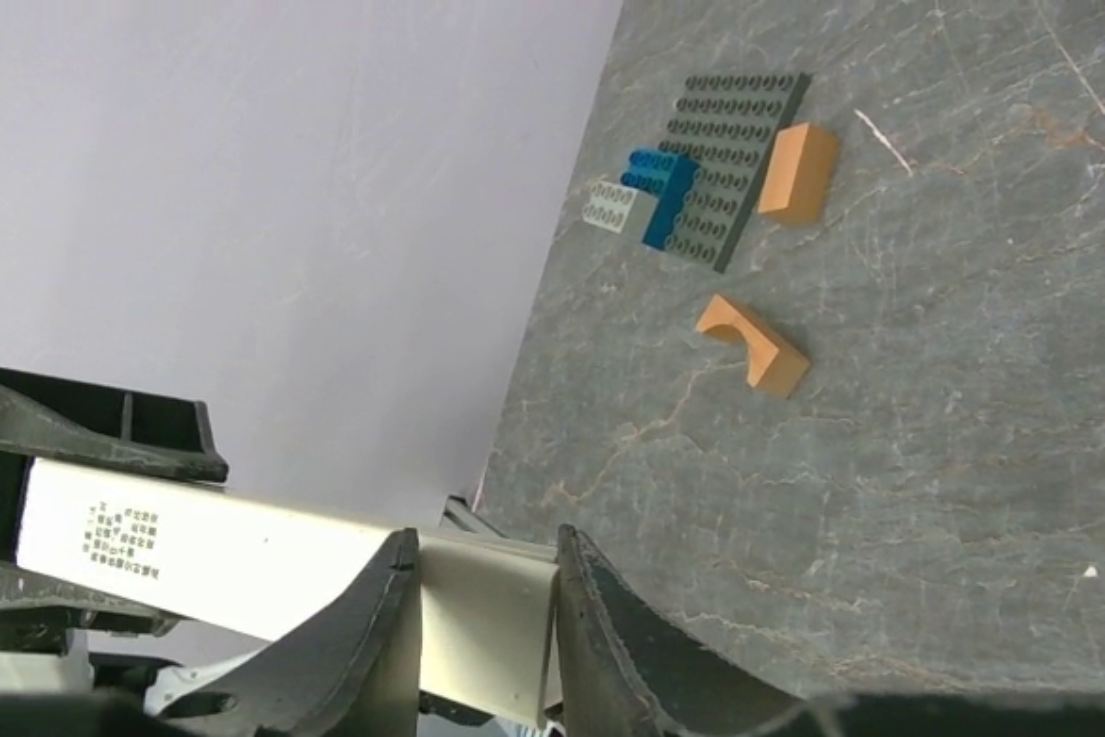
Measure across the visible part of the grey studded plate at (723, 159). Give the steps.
Actual size ≈ 12.3 cm
Opposite edges: (672, 253), (749, 75)
Size in the image = sqrt((749 - 672)^2 + (253 - 75)^2) = 194 px
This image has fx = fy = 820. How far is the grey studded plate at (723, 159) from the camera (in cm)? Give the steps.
Distance = focal length * actual size / size in the image = 820 * 12.3 / 194 = 52.0 cm
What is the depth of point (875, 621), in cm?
37.3
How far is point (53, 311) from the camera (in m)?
0.668
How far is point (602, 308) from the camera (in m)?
0.659
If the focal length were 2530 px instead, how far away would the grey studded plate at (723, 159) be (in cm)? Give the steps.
Distance = focal length * actual size / size in the image = 2530 * 12.3 / 194 = 160.4 cm
